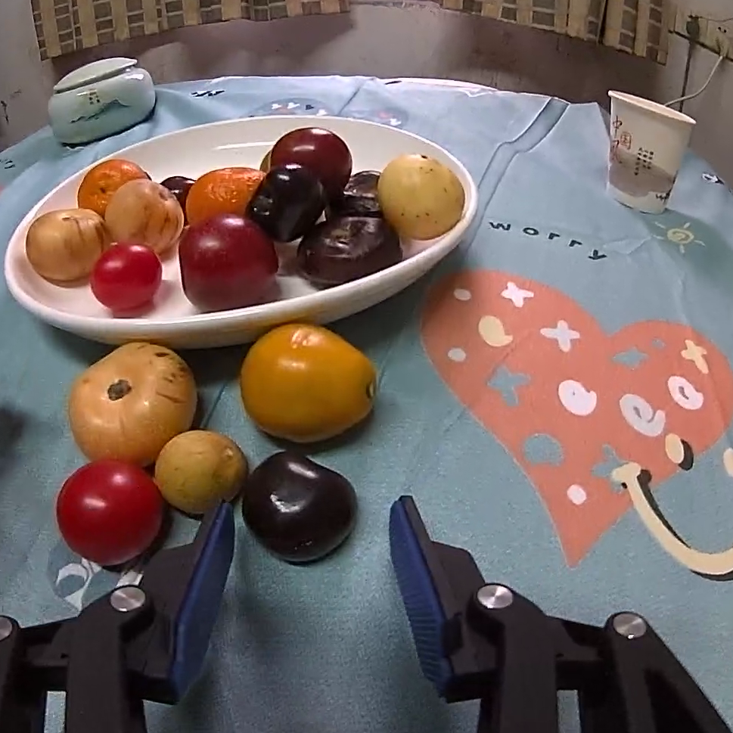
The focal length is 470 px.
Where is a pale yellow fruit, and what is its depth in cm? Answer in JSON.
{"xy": [199, 466], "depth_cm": 12.9}
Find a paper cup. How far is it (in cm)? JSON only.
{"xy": [649, 135], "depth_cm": 22.5}
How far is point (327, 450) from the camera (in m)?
0.153
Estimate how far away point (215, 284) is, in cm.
16.7
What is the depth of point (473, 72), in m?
0.804
